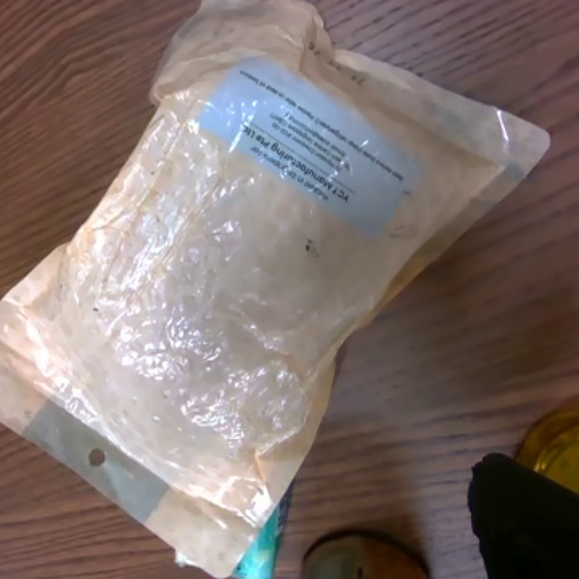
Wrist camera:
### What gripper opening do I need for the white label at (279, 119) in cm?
3.1

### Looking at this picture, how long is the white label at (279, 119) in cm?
7.6

